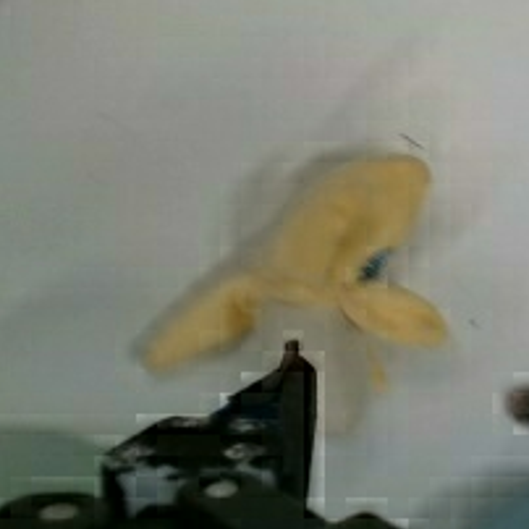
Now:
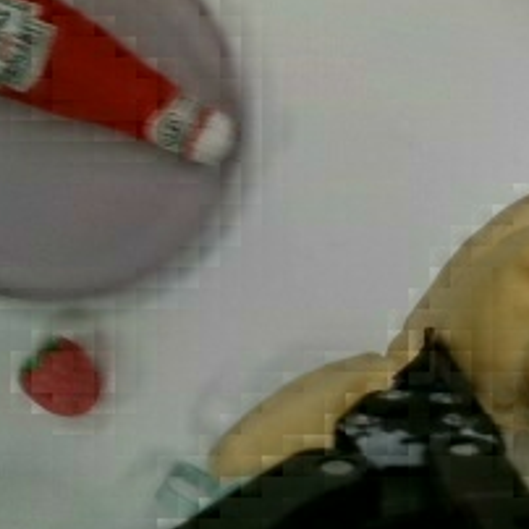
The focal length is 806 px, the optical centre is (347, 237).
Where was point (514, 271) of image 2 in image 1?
moved
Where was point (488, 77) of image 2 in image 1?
out of view
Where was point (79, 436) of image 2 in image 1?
out of view
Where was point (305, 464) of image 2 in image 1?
on the gripper
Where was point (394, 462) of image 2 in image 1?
on the gripper
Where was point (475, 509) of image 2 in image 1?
on the gripper
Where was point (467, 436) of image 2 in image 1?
on the gripper
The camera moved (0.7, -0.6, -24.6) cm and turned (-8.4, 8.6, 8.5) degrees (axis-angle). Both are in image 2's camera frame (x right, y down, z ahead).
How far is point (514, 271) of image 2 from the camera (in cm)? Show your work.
Match in image 1: it moved, so can't triangulate
Depth ≈ 16.0 cm
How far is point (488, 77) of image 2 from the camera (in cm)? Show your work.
Match in image 1: out of view, so can't triangulate
Depth ≈ 53.6 cm
